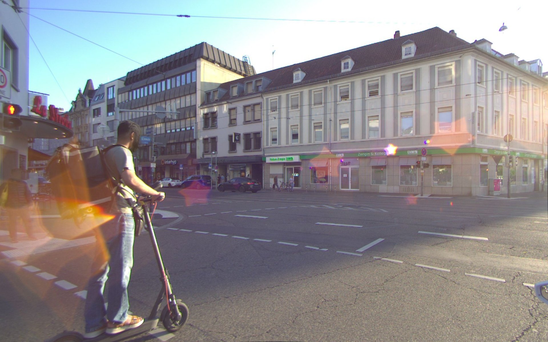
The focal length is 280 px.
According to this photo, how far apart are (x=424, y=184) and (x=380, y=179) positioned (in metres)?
3.65

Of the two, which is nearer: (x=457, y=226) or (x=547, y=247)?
(x=547, y=247)

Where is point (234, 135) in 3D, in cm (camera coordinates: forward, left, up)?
(3553, 527, 460)

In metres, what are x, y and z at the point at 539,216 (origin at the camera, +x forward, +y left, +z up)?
(9.52, -8.91, -1.42)

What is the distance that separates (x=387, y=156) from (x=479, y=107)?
801cm

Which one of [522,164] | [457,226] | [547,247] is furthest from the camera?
[522,164]

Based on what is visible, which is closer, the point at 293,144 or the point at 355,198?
the point at 355,198

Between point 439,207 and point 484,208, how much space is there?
1.74m

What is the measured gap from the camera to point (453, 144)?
22.4 meters

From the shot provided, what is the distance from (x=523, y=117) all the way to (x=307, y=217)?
3076cm

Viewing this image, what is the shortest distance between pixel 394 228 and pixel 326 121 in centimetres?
2280

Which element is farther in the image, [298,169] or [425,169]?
[298,169]

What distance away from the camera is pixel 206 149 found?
1577 inches

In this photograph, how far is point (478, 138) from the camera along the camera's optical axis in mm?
23241

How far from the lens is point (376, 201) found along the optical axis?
1497cm

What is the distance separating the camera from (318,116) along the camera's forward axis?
2979 centimetres

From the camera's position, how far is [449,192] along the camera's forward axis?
22.7 metres

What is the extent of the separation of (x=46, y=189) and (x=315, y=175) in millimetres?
29785

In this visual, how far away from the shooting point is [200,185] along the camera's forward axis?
114ft

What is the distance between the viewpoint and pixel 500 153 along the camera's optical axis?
24924 mm

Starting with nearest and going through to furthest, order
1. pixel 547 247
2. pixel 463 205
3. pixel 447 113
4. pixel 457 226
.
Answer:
pixel 547 247
pixel 457 226
pixel 463 205
pixel 447 113

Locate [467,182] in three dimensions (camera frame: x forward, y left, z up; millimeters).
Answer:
(22299, -15167, -726)

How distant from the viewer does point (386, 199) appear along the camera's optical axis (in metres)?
16.1
